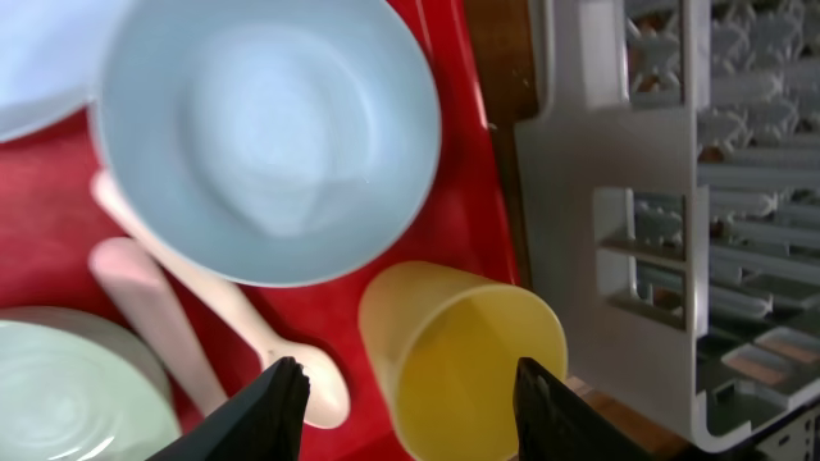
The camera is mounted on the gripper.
Query: Suppose the image is mirrored across its horizontal midline. Is the white spoon at (126, 273) then right or left of centre?
Result: left
Query: Which side edge, right or left, could the red tray at (55, 224) reach only after the longer sideways trip?
Result: right
Query: Which of the image's two halves, left or right, should you print if you want the white spoon at (126, 273) in the print?
Result: left
Query: Would a gripper starting at the left edge of the image have more or less risk of hitting the red tray at (55, 224) than one at the right edge?
Result: more
